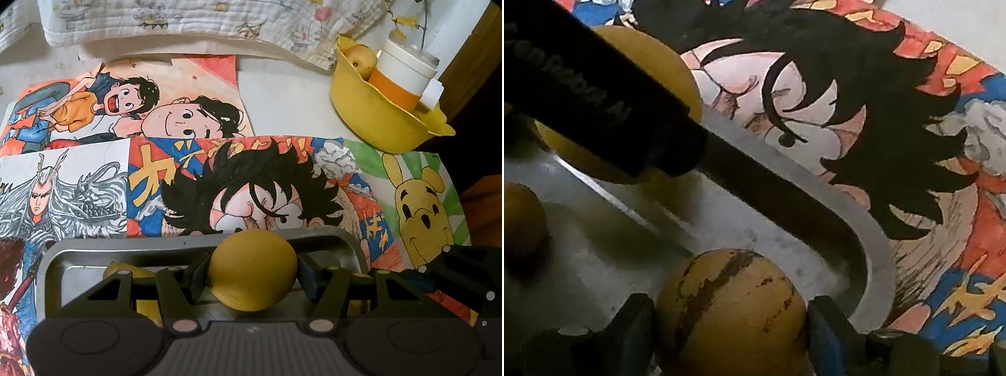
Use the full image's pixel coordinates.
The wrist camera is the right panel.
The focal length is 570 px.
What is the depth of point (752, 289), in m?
0.130
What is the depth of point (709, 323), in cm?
12.6
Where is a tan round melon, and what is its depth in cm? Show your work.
Pixel: (732, 326)
Opposite edges: (657, 332), (804, 323)
Apparent size = √((804 - 657)² + (332 - 323)²) = 147 px
Physical size ≈ 3.5 cm
Distance from the camera = focal length · physical size / apparent size = 570 · 3.5 / 147 = 13.6 cm
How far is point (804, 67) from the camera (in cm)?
26.6
